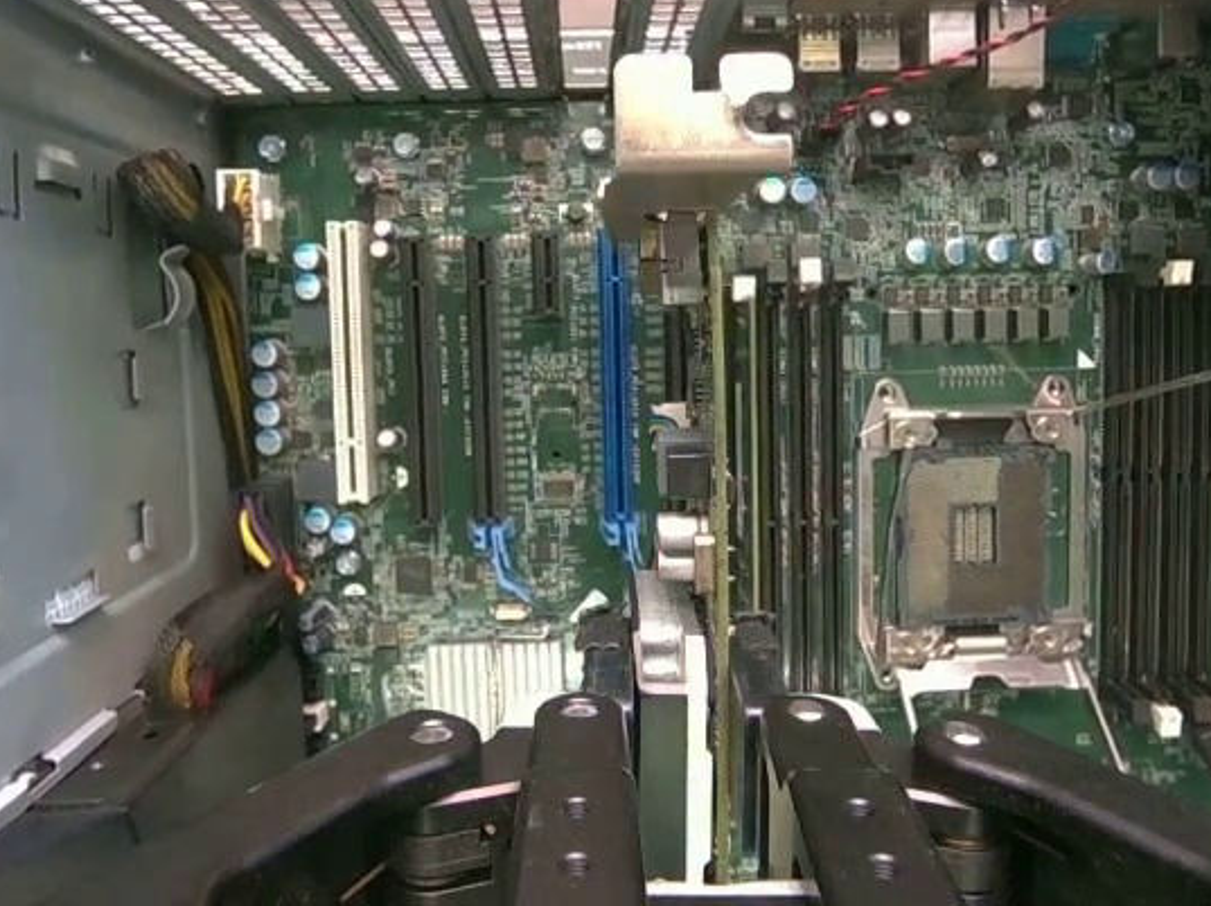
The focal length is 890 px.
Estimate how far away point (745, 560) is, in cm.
28.6
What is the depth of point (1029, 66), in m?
0.25
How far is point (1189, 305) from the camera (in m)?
0.28
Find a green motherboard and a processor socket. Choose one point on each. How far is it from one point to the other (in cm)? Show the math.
Green motherboard: pixel (508, 478), depth ≈ 28.4 cm
Processor socket: pixel (970, 533), depth ≈ 28.9 cm
Offset across the image ≈ 15.1 cm
Depth offset = 28.9 - 28.4 = 0.5 cm
Straight-line distance = √(offset across the image² + depth offset²) = √(15.1² + 0.5²) = 15.1 cm
